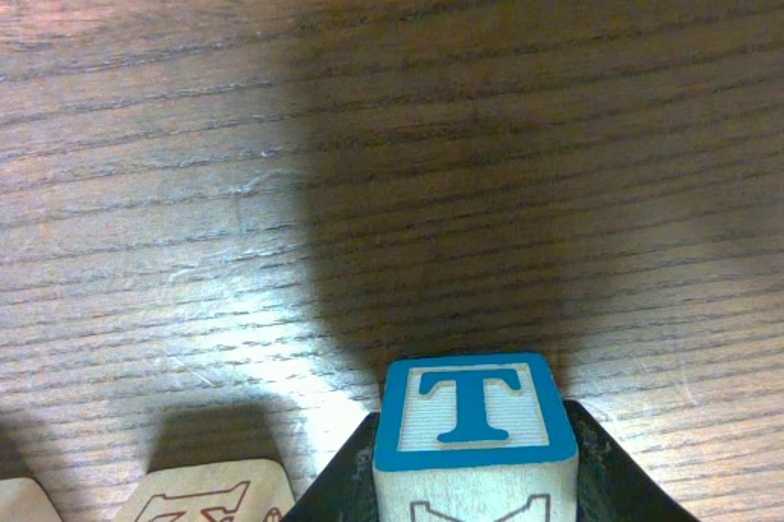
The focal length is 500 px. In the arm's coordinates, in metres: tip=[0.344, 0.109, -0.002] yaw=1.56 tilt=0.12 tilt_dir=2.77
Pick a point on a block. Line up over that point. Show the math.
Block: pixel (474, 469)
Going straight down, the gripper lands at: (459, 424)
Gap right in the image ≈ 0.001 m
Gap up in the image ≈ 0.015 m (measured in the arm's xy plane; from this camera angle, the point appears below the landing spot)
Image right, in the arm's axes = (cos(yaw), sin(yaw)) = (cos(1.56), sin(1.56)) = (0.011, 1.000)
Image up, in the arm's axes = (-sin(yaw), cos(yaw)) = (-1.000, 0.011)
Move = gap right × image right + gap up × image up = 0.001 × (0.011, 1.000) + 0.015 × (-1.000, 0.011) = (-0.015, 0.001) m
Target = tip + move = (0.344, 0.109) + (-0.015, 0.001) = (0.329, 0.110) m
Length of the move = √((-0.015)² + 0.001²) = 0.015 m
Already lined up (within 0.02 m)? 0.015 < 0.02, so yes
